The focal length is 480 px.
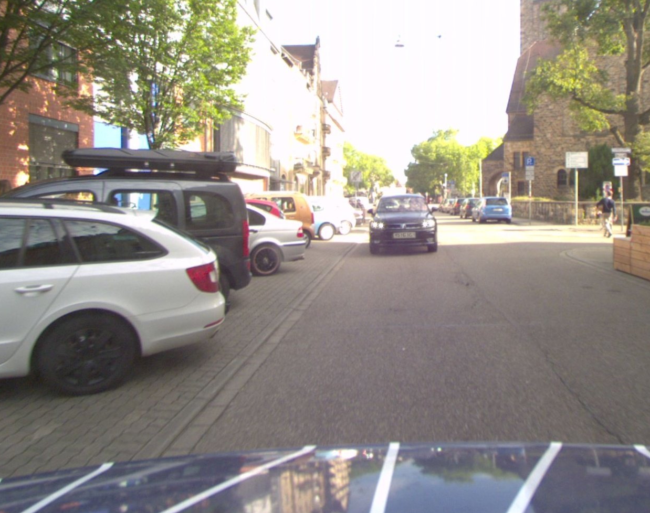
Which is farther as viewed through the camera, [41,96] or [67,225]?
[41,96]

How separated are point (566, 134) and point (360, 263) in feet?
111

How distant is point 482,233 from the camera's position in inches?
774

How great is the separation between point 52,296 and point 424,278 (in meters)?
6.88

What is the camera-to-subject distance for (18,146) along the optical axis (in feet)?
52.5

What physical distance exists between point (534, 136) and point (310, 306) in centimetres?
3802

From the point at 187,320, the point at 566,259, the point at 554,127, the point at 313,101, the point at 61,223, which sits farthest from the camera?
the point at 313,101

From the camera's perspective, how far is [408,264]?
37.4 ft

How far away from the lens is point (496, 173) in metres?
65.4

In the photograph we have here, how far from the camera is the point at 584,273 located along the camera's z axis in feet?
30.0

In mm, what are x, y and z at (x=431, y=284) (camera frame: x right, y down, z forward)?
(2028, 513, 8727)

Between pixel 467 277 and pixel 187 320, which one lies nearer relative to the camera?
pixel 187 320

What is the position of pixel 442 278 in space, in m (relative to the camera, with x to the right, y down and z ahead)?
(2.42, 0.43, 9.43)

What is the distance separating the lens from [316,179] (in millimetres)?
66521

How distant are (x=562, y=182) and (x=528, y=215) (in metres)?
17.5

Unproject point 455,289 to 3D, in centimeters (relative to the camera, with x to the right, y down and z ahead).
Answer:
(237, 59, 831)

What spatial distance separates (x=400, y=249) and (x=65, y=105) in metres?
11.0

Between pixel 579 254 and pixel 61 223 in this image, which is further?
pixel 579 254

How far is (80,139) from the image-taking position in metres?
18.7

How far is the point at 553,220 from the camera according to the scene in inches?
957

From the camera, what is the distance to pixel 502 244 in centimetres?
1497

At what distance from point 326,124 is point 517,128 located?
115ft

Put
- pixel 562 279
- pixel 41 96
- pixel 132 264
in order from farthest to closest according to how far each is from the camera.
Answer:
pixel 41 96
pixel 562 279
pixel 132 264
